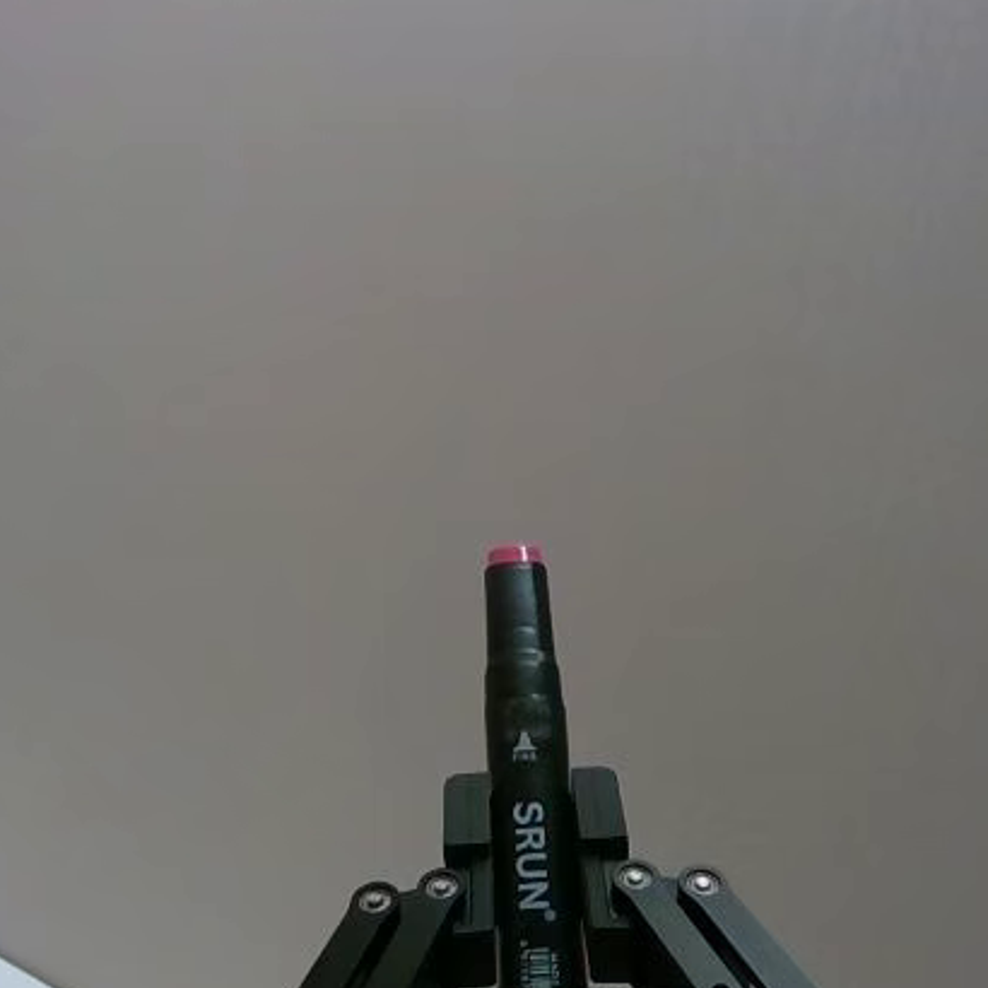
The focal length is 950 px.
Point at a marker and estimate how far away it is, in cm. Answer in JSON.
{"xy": [538, 892], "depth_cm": 14.2}
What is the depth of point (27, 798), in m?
0.414
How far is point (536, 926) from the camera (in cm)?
14.0
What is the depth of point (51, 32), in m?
0.406
